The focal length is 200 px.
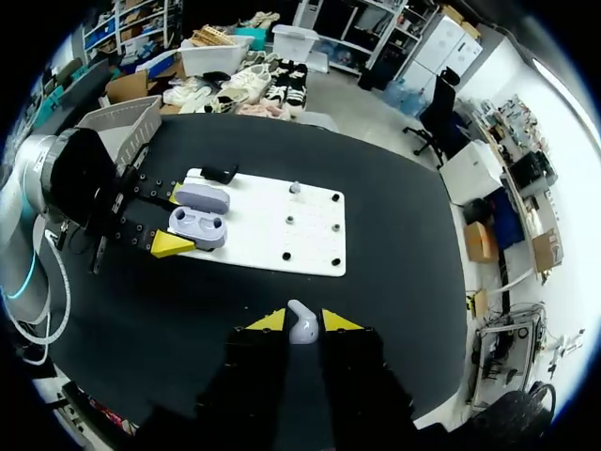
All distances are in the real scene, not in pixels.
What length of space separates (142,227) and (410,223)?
18.53 inches

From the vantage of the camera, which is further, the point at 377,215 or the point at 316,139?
the point at 316,139

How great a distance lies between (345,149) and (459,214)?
84.49 inches

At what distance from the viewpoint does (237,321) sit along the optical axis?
259 millimetres

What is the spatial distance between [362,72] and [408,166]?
2734mm

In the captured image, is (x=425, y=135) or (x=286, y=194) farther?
(x=425, y=135)

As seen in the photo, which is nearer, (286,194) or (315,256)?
(315,256)

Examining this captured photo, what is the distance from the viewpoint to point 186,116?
364 millimetres

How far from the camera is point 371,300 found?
12.59 inches

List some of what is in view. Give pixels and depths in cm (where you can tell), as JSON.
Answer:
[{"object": "board", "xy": [267, 220], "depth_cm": 31.4}, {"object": "small pale earbud", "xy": [300, 331]}, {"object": "open case", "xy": [199, 226], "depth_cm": 13.8}]

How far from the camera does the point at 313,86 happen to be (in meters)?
1.869

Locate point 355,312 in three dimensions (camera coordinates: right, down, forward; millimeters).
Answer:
(84, 128, 306)

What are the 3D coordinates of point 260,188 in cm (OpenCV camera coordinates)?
(-7.7, -8.3, 33.1)

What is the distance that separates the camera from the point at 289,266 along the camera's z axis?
0.980 feet

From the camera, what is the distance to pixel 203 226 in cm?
14.0

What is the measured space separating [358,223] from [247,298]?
23.8 centimetres

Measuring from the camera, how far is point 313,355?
266mm

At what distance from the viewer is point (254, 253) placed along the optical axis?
0.960 ft
